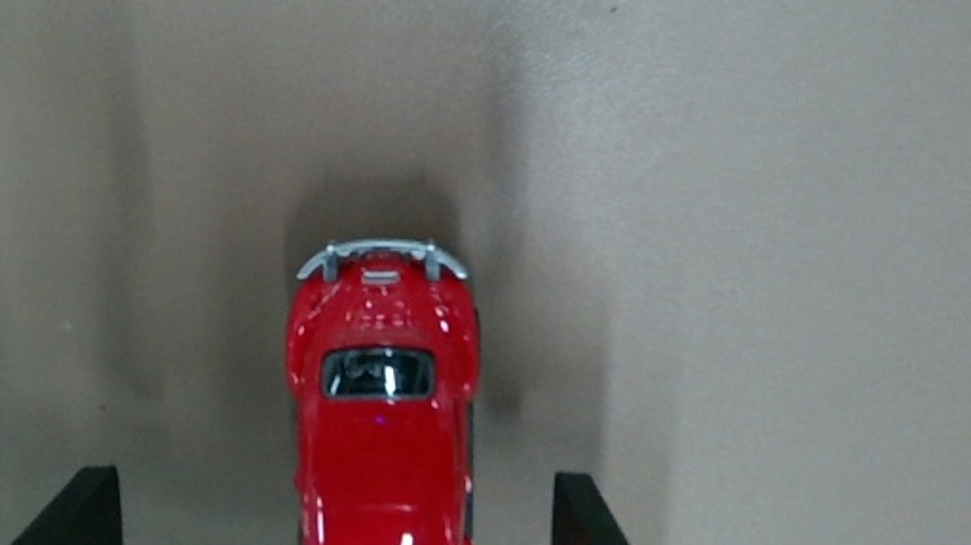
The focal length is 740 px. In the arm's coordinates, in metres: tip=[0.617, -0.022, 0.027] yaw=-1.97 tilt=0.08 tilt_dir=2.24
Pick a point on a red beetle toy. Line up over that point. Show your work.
Red beetle toy: at (382, 494)
Going straight down, the gripper lands at: (344, 490)
Gap right in the picture ≈ 0.010 m
Gap up in the picture ≈ 0.007 m
Picture right, in the arm's axes = (cos(yaw), sin(yaw)) = (cos(-1.97), sin(-1.97)) = (-0.389, -0.921)
Picture up, in the arm's axes = (-sin(yaw), cos(yaw)) = (0.921, -0.389)
Move = gap right * picture right + gap up * picture up = 0.010 * (-0.389, -0.921) + 0.007 * (0.921, -0.389) = (0.003, -0.012) m
Target = tip + move = (0.617, -0.022) + (0.003, -0.012) = (0.620, -0.034) m
Distance to move = sqrt(0.003^2 + (-0.012)^2) = 0.012 m
Lined up before the move (within 0.02 m)? 0.012 < 0.02, so yes
